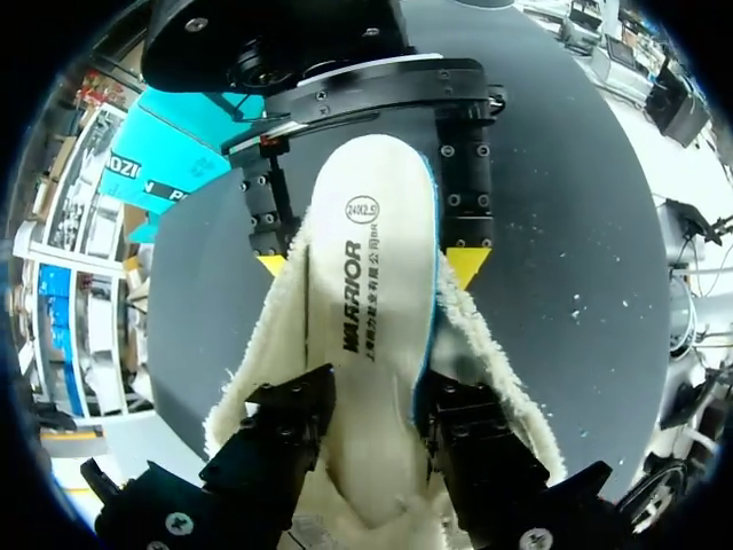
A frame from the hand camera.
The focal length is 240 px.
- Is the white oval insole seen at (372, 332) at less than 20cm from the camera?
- Yes
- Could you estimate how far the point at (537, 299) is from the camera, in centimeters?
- 11.5cm
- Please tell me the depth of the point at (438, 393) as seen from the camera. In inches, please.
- 3.2in
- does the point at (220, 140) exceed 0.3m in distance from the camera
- No
